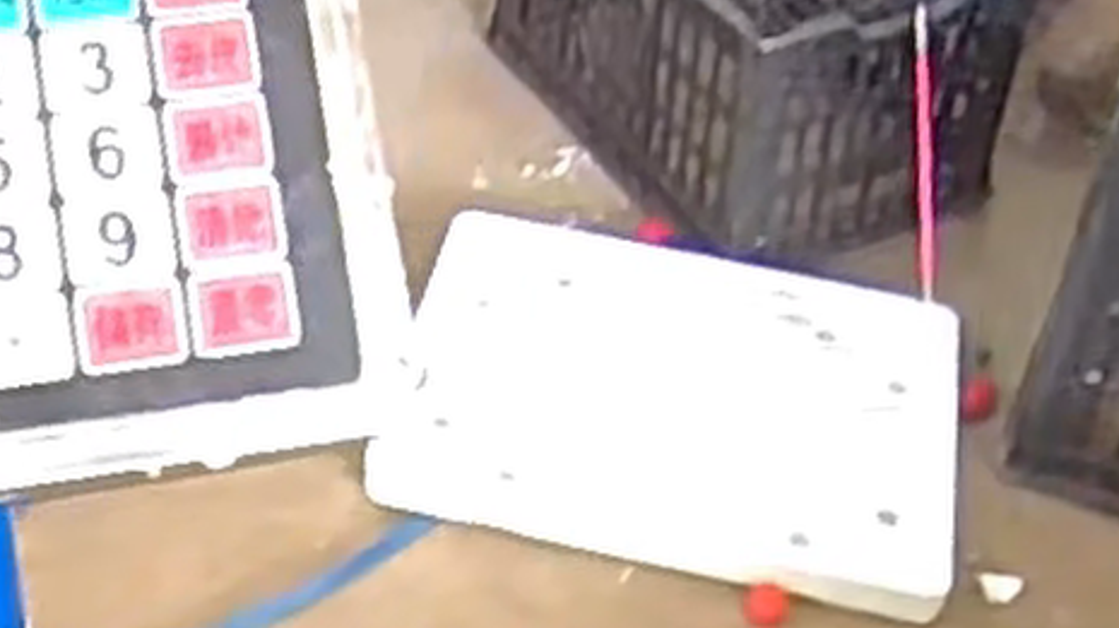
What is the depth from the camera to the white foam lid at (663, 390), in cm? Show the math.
Edge pixels: (409, 350), (957, 467)
True span parallel to the image plane ≈ 36.1 cm
Span in the image = √((957 - 409)² + (467 - 350)²) = 560 px
Focal length ≈ 1890 px
Depth = focal length × true span / span in the image = 1890 × 36.1 / 560 = 121.8 cm
